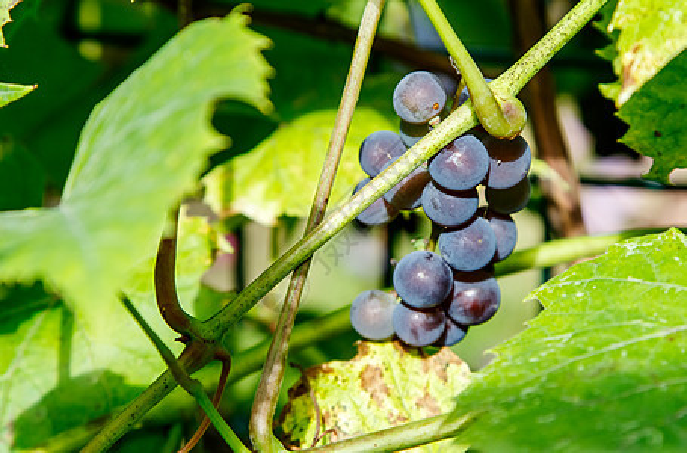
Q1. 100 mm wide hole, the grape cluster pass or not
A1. yes

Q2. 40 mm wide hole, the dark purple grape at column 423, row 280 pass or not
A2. yes

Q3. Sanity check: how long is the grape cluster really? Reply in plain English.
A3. The longest measurement of the grape cluster is around 69 mm.

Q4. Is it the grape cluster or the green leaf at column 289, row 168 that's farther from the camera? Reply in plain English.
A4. Between the grape cluster and the green leaf at column 289, row 168, the one lying at greater depth is the green leaf.

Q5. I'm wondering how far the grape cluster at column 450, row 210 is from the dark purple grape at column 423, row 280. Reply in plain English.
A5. In the real scene, the dark purple grape at column 423, row 280 and the grape cluster at column 450, row 210 are separated by 21 mm, point to point.

